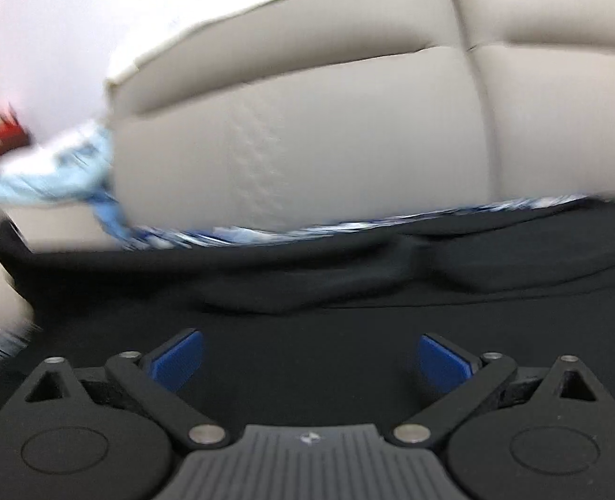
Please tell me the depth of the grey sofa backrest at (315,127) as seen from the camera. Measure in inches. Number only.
18.7
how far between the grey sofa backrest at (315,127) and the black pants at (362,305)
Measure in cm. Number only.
30.3
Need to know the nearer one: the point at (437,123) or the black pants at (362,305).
black pants at (362,305)
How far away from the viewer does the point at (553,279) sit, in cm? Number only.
23.3
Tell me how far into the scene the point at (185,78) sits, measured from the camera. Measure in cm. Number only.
54.0
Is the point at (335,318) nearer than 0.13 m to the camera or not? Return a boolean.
False
